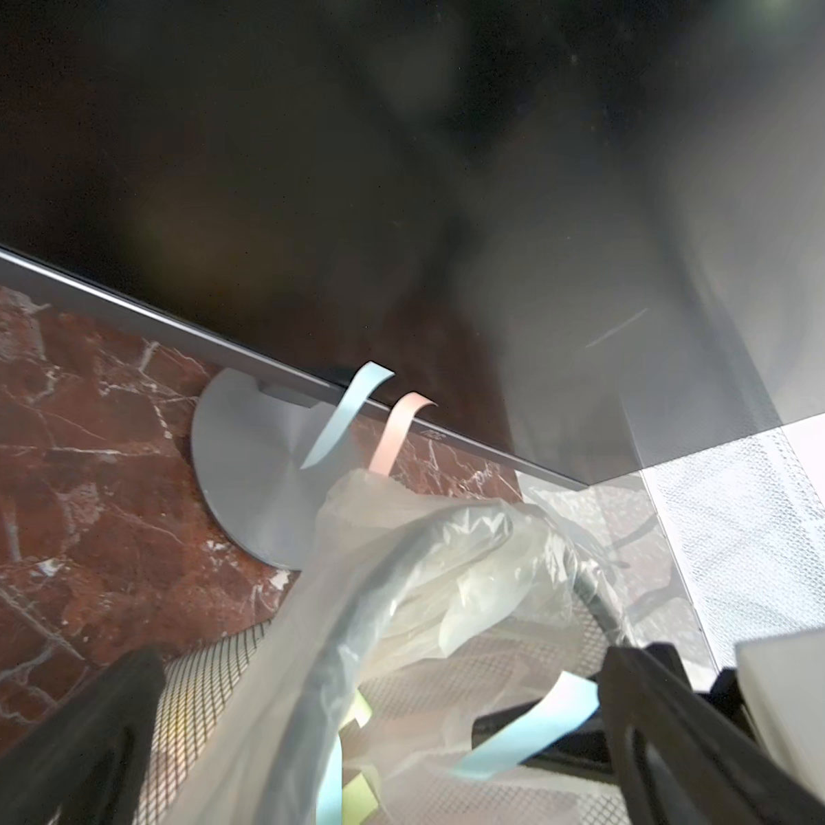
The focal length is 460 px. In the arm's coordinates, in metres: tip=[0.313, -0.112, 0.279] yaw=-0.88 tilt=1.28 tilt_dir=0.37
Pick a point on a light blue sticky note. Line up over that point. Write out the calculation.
Light blue sticky note: at (568, 706)
Spot straight below the gripper: (2, 753)
Gap right in the image ≈ 0.115 m
Gap up in the image ≈ 0.005 m
Image right, in the arm's axes = (cos(yaw), sin(yaw)) = (cos(-0.88), sin(-0.88)) = (0.637, -0.771)
Image up, in the arm's axes = (-sin(yaw), cos(yaw)) = (0.771, 0.637)
Move = gap right × image right + gap up × image up = 0.115 × (0.637, -0.771) + 0.005 × (0.771, 0.637) = (0.077, -0.085) m
New position = tip + move = (0.313, -0.112) + (0.077, -0.085) = (0.390, -0.197) m
Length of the move = √(0.077² + (-0.085)²) = 0.115 m
Already lined up (within 0.02 m)? 0.115 ≥ 0.02, so no
